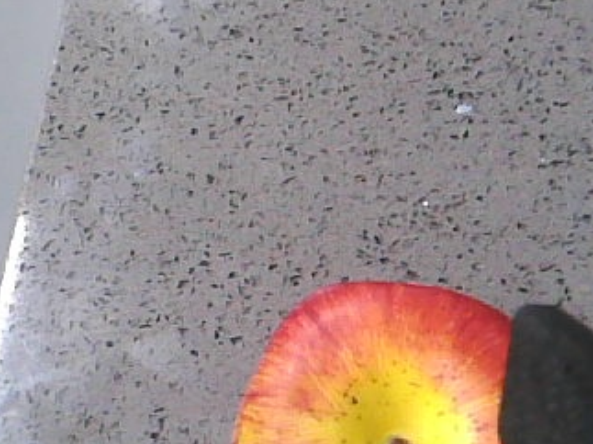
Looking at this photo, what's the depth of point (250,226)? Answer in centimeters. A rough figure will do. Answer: 27 cm
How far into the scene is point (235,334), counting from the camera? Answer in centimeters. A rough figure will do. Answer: 26 cm
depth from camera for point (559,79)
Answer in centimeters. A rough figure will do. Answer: 28 cm
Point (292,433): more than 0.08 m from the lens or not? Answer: Yes
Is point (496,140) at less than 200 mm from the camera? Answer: No
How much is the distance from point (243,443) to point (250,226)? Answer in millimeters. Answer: 91 mm
